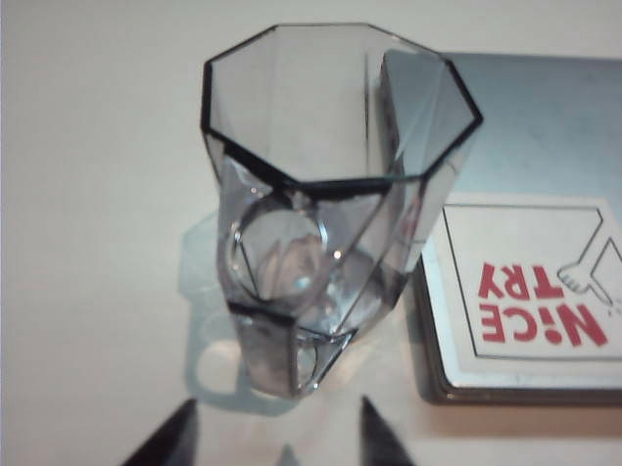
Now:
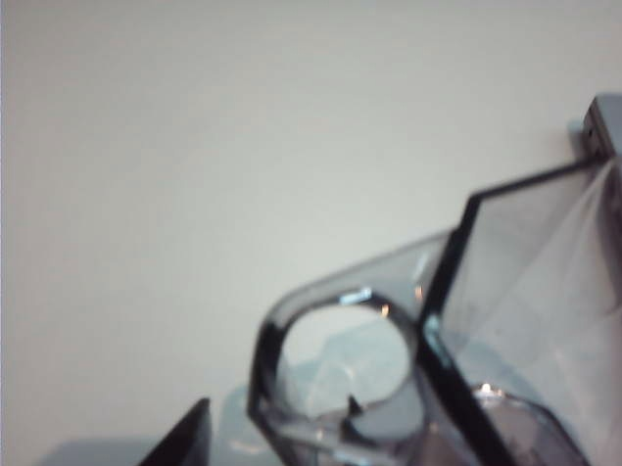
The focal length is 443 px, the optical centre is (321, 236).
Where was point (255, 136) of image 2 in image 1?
[106, 103]
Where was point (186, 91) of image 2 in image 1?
[43, 69]
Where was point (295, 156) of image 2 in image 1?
[143, 117]
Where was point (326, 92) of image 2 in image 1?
[175, 65]
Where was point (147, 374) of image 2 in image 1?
[0, 292]
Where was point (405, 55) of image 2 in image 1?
[248, 34]
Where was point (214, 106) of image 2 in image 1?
[69, 80]
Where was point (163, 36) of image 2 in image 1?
[23, 24]
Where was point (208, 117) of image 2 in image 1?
[63, 90]
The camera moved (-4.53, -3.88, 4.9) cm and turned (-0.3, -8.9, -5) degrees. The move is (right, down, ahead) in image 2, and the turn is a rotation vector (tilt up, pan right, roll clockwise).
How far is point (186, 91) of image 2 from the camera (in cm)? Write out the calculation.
Same point in image 1: (43, 69)
Lens distortion: small
With the camera's turn undone = (43, 69) rotated by (0.3, 8.9, 5) degrees = (145, 60)
Parallax in x = 145 - 186 = -41 px
Pixels from centre = 145 - 321 = -176 px
Depth = (focal length * move right - pixels from centre * move ahead) / parallax = (443 * (-4.53) - (-176) * 4.9) / (-41) = (-2006.79 - (-862.4)) / (-41) = -1144.39 / (-41) = 27.9 cm
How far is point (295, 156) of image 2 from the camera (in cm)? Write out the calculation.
Same point in image 1: (143, 117)
Lens distortion: small
With the camera's turn undone = (143, 117) rotated by (0.3, 8.9, 5) degrees = (229, 109)
Parallax in x = 229 - 295 = -66 px
Pixels from centre = 229 - 321 = -92 px
Depth = (focal length * move right - pixels from centre * move ahead) / parallax = (443 * (-4.53) - (-92) * 4.9) / (-66) = (-2006.79 - (-450.8)) / (-66) = -1555.99 / (-66) = 23.6 cm
